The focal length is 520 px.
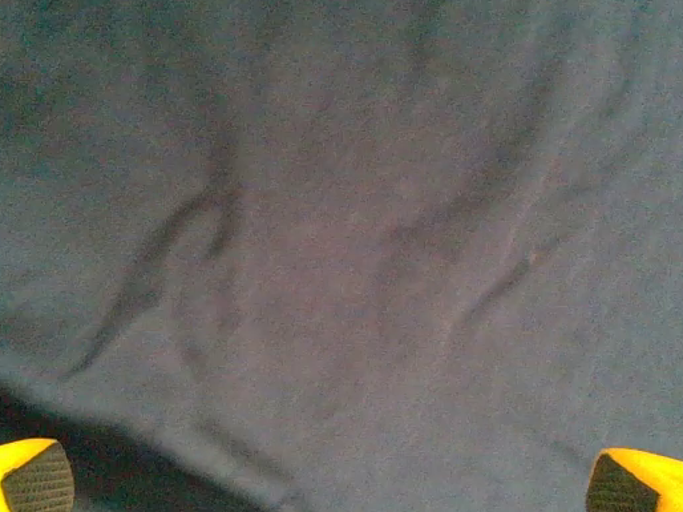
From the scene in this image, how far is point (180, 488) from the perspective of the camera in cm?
19.3

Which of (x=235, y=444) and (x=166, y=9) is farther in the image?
(x=235, y=444)

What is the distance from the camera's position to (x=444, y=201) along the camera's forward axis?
0.218 metres

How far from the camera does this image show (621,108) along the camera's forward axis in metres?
0.248

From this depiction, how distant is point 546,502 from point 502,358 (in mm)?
93

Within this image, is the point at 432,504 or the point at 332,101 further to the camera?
the point at 432,504

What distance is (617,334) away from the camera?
0.894 ft

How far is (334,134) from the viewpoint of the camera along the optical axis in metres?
0.195

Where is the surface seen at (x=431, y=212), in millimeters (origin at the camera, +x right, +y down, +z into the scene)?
(37, -18, 217)

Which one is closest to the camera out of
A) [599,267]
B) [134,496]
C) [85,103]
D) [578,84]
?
[85,103]

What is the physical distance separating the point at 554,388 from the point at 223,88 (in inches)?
8.22

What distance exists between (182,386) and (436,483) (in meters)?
0.130

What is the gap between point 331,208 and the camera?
19.9 centimetres

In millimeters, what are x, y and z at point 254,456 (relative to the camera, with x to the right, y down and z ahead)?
(-35, 80, 203)

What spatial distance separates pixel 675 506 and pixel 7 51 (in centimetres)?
19.1

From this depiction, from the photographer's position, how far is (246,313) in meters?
0.193

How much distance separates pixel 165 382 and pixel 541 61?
200 mm

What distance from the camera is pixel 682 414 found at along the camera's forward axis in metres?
0.305

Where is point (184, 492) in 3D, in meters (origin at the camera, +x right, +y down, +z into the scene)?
(-0.060, 0.090, 0.193)

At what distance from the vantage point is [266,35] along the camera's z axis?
180 millimetres

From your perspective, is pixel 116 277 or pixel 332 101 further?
pixel 332 101

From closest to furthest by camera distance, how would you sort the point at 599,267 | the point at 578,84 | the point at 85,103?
1. the point at 85,103
2. the point at 578,84
3. the point at 599,267

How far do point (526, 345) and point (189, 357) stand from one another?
0.156m
